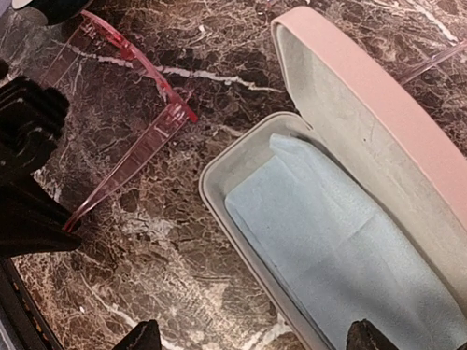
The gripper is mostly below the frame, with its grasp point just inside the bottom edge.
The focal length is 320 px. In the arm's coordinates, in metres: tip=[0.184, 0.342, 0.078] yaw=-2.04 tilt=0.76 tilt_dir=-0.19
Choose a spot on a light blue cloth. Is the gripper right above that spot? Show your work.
Light blue cloth: at (335, 250)
Going straight down, the gripper lands at: (285, 313)
Offset right in the image ≈ 0.026 m
Offset up in the image ≈ 0.031 m
Image right, in the arm's axes = (cos(yaw), sin(yaw)) = (cos(-2.04), sin(-2.04)) = (-0.452, -0.892)
Image up, in the arm's axes = (-sin(yaw), cos(yaw)) = (0.892, -0.452)
Move = offset right · image right + offset up · image up = 0.026 · (-0.452, -0.892) + 0.031 · (0.892, -0.452) = (0.016, -0.037) m
Target = tip + move = (0.184, 0.342) + (0.016, -0.037) = (0.200, 0.305) m
Distance to move = √(0.016² + (-0.037)²) = 0.040 m
Lined up (within 0.02 m)? 0.040 ≥ 0.02, so no
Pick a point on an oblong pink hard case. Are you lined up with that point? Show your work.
Oblong pink hard case: at (412, 167)
Going straight down, the gripper lands at: (285, 313)
Offset right in the image ≈ 0.051 m
Offset up in the image ≈ 0.050 m
Image right, in the arm's axes = (cos(yaw), sin(yaw)) = (cos(-2.04), sin(-2.04)) = (-0.452, -0.892)
Image up, in the arm's axes = (-sin(yaw), cos(yaw)) = (0.892, -0.452)
Move = offset right · image right + offset up · image up = 0.051 · (-0.452, -0.892) + 0.050 · (0.892, -0.452) = (0.022, -0.068) m
Target = tip + move = (0.184, 0.342) + (0.022, -0.068) = (0.206, 0.274) m
Distance to move = √(0.022² + (-0.068)²) = 0.071 m
Lined up (within 0.02 m)? 0.071 ≥ 0.02, so no
